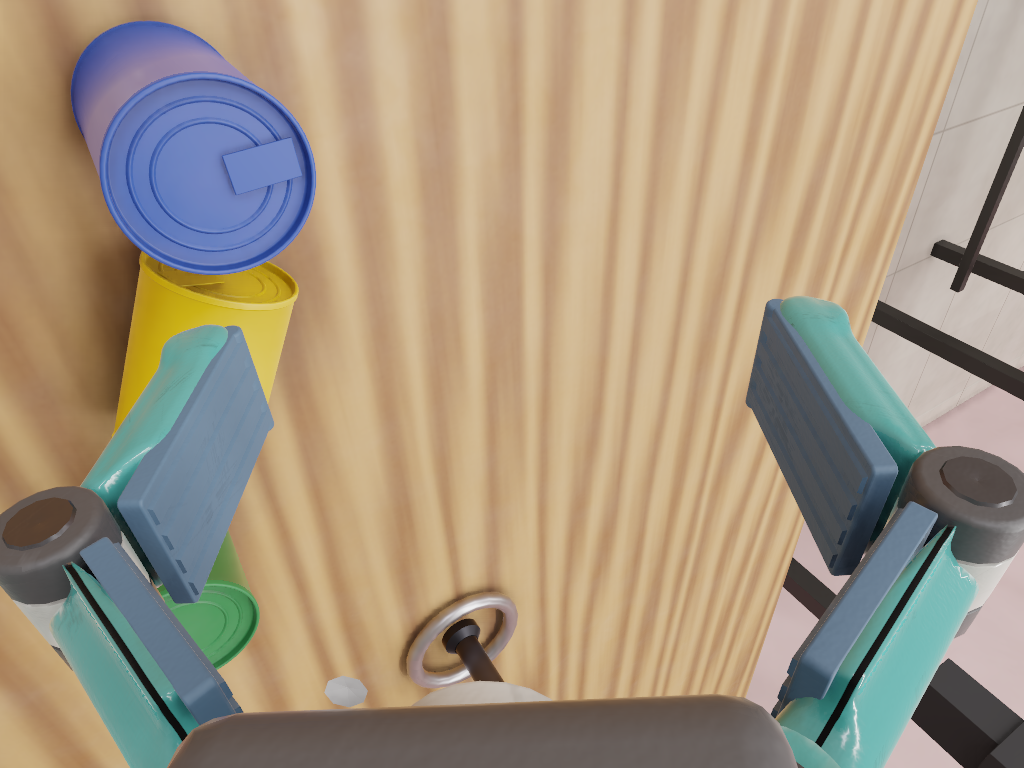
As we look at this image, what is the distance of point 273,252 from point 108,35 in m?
0.114

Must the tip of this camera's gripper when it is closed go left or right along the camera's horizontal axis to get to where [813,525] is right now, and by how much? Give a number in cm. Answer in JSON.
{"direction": "right", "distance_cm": 5.0}

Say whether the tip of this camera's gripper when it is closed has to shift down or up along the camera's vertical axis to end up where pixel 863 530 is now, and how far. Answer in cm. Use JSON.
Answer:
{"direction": "down", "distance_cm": 2.6}

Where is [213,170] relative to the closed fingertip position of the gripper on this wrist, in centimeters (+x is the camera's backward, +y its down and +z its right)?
(-9.7, -6.7, -9.9)

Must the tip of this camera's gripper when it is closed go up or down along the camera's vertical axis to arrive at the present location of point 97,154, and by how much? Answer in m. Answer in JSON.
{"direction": "up", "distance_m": 0.069}

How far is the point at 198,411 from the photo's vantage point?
0.368 ft

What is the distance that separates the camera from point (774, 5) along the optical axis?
450mm

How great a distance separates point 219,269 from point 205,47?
0.299 feet

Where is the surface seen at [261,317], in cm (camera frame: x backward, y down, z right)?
(-30.5, -2.9, -11.0)

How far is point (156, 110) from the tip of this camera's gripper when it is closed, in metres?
0.157

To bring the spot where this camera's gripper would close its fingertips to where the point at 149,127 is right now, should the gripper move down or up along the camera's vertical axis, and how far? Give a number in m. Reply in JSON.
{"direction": "up", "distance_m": 0.076}

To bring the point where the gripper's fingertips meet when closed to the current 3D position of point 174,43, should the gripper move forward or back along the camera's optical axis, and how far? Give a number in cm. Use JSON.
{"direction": "forward", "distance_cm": 11.5}

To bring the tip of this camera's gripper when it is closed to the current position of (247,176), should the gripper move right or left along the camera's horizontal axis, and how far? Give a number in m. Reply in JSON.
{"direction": "left", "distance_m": 0.089}

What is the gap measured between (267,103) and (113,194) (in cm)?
5.7

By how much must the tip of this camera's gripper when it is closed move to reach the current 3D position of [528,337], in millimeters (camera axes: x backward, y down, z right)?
(-353, -28, 13)

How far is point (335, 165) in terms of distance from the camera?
0.353 meters

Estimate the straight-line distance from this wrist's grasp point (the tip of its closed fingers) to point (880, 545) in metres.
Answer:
0.073

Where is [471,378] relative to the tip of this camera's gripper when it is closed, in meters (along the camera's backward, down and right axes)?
(-0.345, 0.001, -0.027)

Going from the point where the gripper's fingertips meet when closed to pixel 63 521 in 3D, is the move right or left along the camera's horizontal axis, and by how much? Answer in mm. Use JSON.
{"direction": "left", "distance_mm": 57}

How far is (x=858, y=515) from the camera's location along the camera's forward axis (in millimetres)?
99
